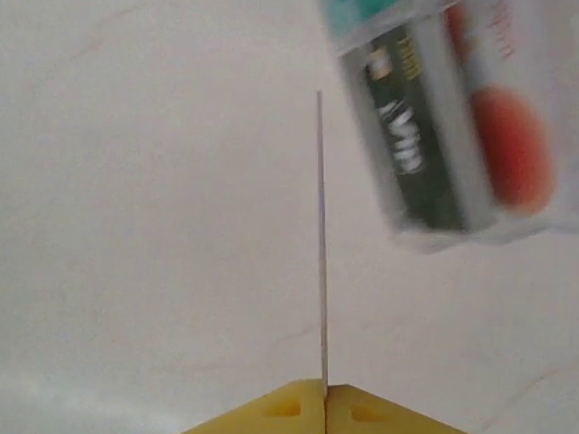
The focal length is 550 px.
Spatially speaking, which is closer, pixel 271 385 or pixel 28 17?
pixel 28 17

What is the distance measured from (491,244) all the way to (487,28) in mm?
111

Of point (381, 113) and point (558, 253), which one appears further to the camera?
point (558, 253)

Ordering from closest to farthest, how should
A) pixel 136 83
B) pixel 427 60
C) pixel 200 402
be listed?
pixel 427 60 < pixel 136 83 < pixel 200 402

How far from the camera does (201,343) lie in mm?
263

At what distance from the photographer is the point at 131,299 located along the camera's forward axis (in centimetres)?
25.7

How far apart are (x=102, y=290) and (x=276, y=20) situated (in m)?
0.146

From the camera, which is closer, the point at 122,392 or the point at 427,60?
the point at 427,60

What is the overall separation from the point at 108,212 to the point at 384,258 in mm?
131

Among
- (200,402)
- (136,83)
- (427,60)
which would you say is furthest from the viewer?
(200,402)

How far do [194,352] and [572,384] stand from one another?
0.200 m

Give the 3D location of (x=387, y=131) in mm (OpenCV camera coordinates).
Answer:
(45, -39, 249)

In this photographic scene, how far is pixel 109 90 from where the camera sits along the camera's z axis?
0.803ft

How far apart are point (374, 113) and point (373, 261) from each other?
0.232 ft

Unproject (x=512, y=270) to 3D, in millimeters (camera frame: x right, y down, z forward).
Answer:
(114, 27, 273)

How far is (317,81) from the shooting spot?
0.252 m

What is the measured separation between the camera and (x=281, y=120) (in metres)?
0.253

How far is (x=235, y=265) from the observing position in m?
0.260

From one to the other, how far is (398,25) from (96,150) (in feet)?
0.464

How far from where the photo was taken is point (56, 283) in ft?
0.832

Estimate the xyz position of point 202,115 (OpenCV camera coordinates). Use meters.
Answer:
(-0.039, -0.046, 0.250)

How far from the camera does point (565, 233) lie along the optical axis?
0.273m

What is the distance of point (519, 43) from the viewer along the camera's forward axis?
0.205 m
